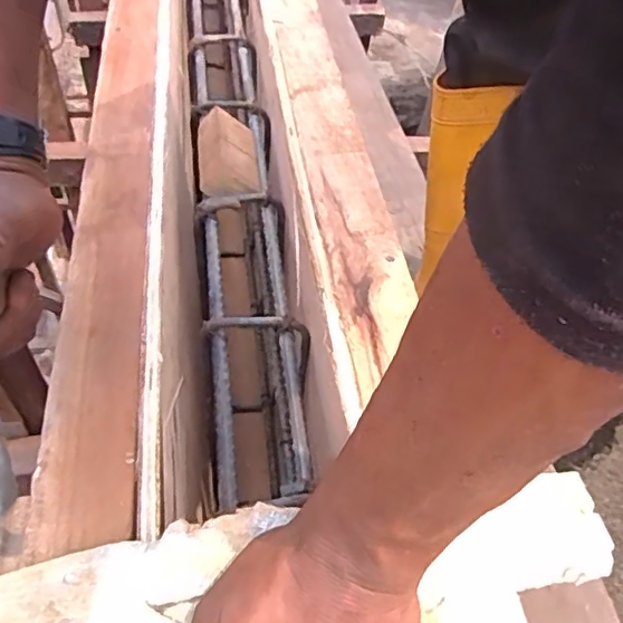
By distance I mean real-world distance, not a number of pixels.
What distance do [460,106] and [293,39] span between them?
20.3 cm

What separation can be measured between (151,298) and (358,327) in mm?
148

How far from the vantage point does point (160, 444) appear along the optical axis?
0.371 m

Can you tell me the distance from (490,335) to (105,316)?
32.5 cm

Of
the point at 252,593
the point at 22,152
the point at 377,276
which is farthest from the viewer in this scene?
the point at 377,276

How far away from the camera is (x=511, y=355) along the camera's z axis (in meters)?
0.163

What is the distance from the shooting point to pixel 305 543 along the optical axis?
10.62 inches

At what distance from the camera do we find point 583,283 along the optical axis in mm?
133

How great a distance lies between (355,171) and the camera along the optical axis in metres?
0.539

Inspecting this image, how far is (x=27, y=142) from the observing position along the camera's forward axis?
1.078ft

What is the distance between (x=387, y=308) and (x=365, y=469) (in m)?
0.221

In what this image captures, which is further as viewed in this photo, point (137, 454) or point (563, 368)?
point (137, 454)

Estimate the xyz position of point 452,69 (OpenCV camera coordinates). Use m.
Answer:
(0.142, -0.244, 0.628)

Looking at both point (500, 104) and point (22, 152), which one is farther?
point (500, 104)

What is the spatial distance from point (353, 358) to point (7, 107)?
0.246m

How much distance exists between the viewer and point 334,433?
457 millimetres

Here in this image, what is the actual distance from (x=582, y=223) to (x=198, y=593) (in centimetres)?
25.6

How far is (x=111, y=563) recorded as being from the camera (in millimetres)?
306

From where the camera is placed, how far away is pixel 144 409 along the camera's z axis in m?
0.384

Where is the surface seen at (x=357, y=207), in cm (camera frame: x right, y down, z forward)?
(3.8, -8.5, 50.9)

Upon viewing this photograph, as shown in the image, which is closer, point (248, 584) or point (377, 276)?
point (248, 584)

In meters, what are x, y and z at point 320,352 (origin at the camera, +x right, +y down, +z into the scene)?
(0.008, 0.032, 0.495)

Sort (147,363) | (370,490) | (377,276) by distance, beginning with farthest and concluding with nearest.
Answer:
(377,276) → (147,363) → (370,490)
